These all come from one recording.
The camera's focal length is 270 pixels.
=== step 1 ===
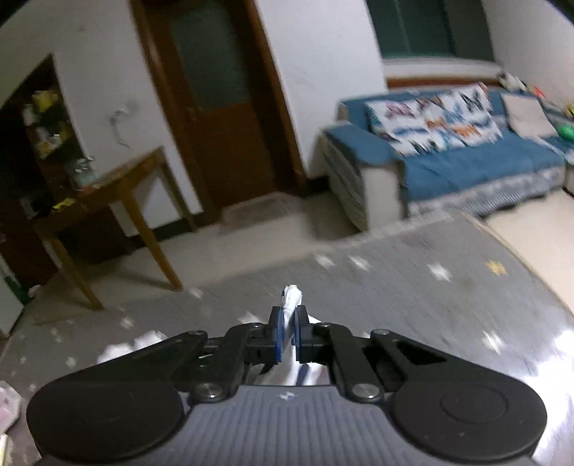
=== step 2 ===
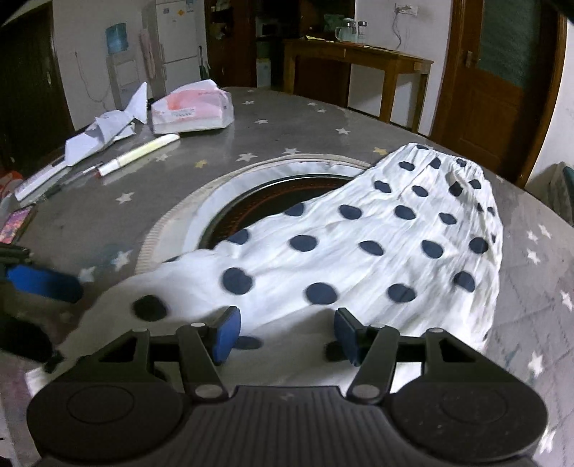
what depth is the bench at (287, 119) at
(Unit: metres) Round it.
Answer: about 0.4 m
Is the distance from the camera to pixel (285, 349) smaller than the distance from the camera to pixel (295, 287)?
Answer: yes
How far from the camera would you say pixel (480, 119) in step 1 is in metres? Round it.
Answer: about 1.5 m
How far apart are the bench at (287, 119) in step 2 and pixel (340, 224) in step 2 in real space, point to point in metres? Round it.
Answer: about 0.3 m
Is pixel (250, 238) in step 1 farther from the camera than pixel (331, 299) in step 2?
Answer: yes
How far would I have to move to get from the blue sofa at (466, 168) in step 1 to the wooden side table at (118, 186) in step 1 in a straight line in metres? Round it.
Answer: about 1.8 m
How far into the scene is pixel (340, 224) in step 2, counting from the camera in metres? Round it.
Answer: about 0.2 m
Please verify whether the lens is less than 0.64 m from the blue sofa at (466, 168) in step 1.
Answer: no
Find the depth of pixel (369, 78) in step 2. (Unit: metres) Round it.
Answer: about 1.8 m
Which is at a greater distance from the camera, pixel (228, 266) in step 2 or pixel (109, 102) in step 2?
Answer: pixel (109, 102) in step 2
